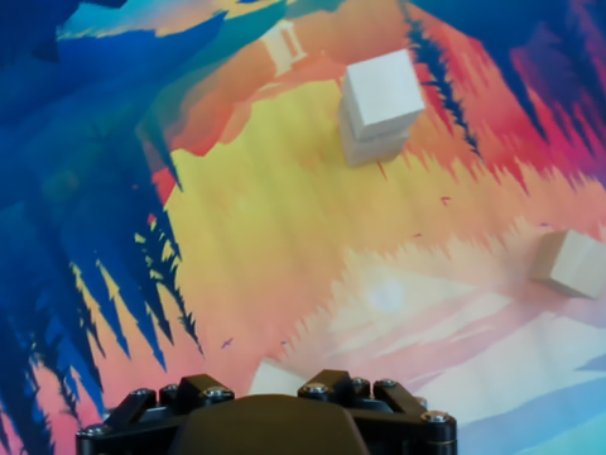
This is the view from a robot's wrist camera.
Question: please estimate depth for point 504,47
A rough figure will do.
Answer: That's 15 inches.

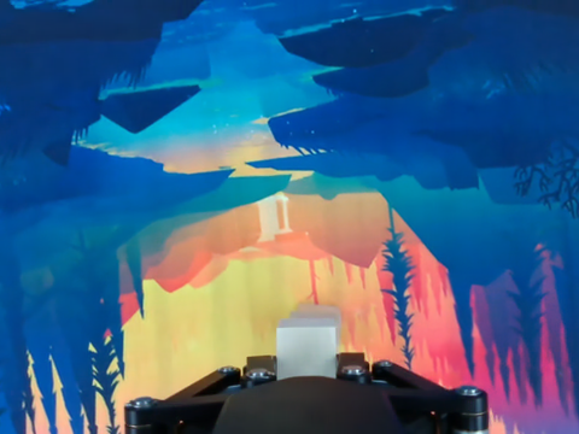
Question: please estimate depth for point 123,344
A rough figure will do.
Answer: That's 15 inches.

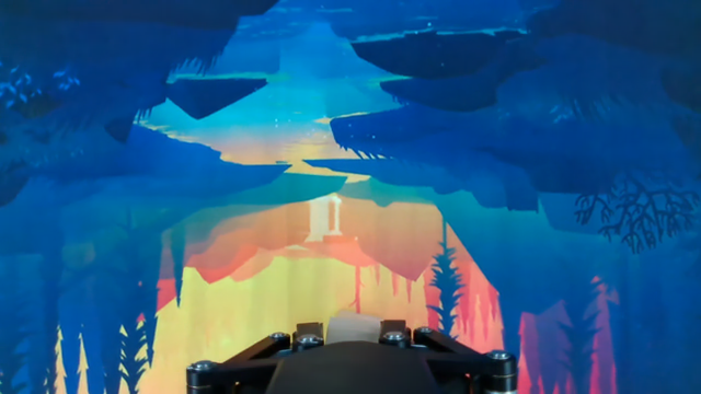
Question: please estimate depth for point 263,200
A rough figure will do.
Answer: That's 13 inches.

